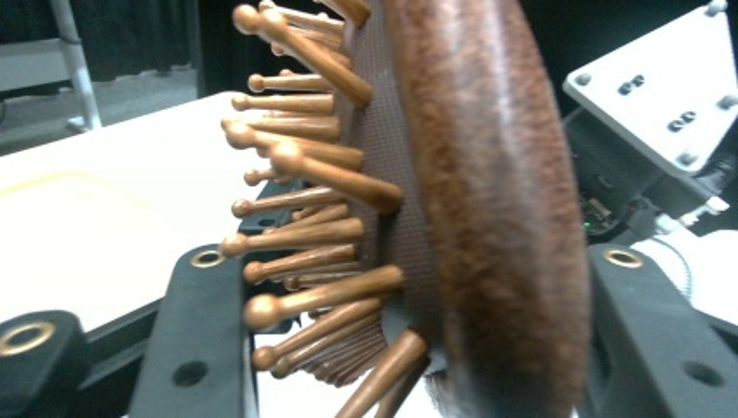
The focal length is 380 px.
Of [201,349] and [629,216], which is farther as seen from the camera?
[629,216]

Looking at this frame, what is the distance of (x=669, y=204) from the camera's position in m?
0.18

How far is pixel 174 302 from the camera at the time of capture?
72 millimetres

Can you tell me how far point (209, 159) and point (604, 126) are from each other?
0.40m

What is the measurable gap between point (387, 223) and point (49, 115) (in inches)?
85.36

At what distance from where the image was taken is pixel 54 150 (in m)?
0.43

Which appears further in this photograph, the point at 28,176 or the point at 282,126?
the point at 28,176

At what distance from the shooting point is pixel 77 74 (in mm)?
1422

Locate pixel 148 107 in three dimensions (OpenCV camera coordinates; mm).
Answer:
(-1123, -521, 1915)

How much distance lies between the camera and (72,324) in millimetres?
67

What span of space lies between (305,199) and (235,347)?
3.5 cm

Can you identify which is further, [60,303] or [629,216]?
[60,303]

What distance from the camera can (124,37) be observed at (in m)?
1.92

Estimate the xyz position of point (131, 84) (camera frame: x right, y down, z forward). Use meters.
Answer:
(-1.325, -0.696, 2.090)

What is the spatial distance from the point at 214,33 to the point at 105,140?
0.94 metres

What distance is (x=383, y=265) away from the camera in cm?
7.3

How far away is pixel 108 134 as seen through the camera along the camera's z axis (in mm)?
475

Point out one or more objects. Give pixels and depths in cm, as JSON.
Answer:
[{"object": "round-tipped wooden bristles", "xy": [303, 235], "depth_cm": 7.7}]
